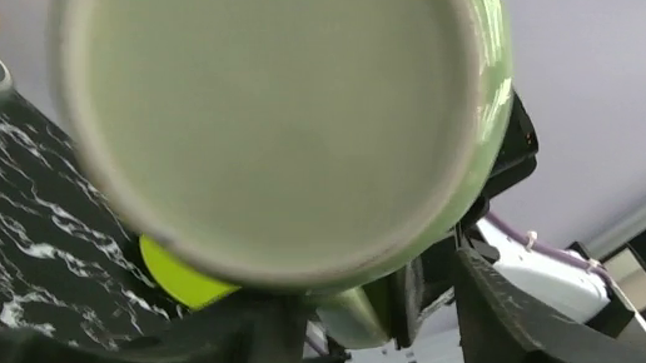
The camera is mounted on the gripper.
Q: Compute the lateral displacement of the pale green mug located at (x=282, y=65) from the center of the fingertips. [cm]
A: 1.8 centimetres to the left.
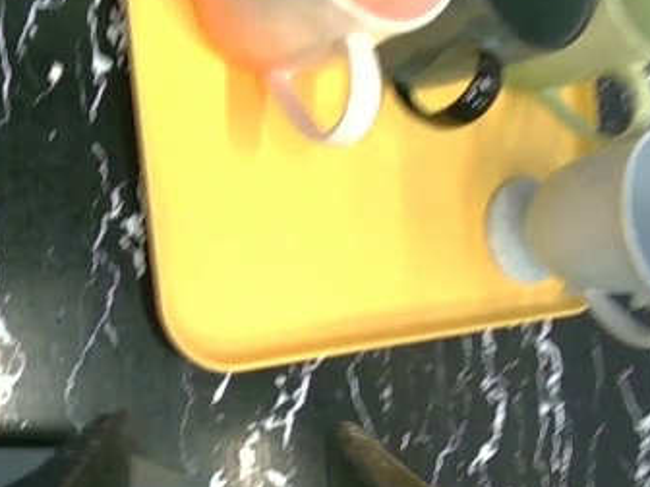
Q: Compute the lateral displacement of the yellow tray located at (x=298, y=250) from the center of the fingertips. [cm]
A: 2.8 centimetres to the right.
